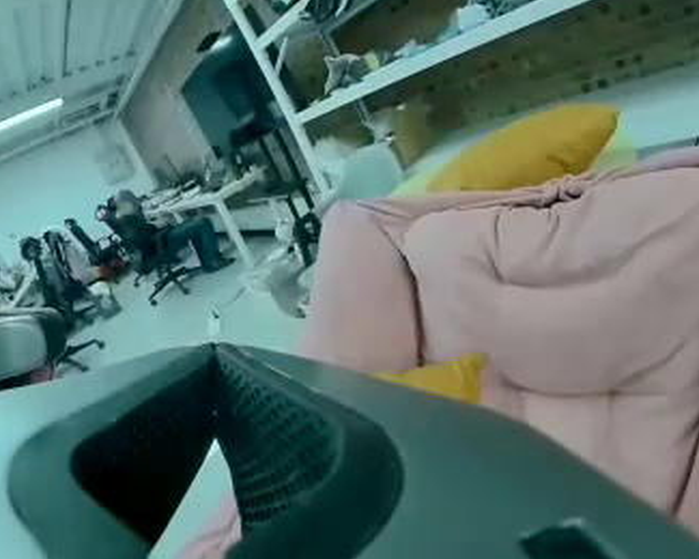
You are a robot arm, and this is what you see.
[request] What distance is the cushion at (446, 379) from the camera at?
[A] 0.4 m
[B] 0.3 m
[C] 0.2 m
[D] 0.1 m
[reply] A
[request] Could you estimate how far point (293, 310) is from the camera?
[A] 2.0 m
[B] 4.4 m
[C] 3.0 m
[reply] A
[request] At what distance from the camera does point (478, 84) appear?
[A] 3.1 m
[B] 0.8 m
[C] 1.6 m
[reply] C
